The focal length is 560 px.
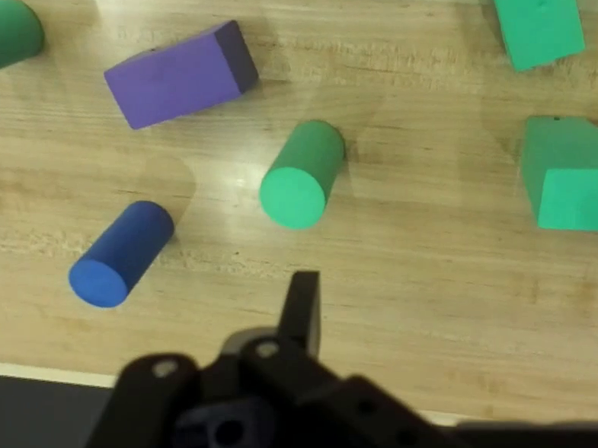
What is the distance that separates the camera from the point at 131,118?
354mm

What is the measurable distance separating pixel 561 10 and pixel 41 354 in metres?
0.53

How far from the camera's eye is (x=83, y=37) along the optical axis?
1.240ft

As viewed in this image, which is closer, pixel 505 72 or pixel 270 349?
pixel 270 349

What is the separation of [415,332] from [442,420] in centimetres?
11.0

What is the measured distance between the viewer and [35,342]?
55.3 cm

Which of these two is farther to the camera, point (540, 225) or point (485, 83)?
point (485, 83)

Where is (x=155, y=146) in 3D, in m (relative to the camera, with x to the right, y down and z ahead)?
(-0.099, -0.054, 0.408)

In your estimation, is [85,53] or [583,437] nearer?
[583,437]

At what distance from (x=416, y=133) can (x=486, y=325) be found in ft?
0.56

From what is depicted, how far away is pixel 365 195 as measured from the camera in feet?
1.28

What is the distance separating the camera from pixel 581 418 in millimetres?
460

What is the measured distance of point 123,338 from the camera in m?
0.52

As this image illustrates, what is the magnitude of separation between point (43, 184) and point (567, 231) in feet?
1.26

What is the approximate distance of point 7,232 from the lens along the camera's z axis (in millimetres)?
483

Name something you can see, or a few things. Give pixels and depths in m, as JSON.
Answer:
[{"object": "tabletop", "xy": [231, 175], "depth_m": 0.407}]

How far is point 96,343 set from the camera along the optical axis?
536mm

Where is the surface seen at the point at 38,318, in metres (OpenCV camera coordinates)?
(-0.230, 0.085, 0.533)
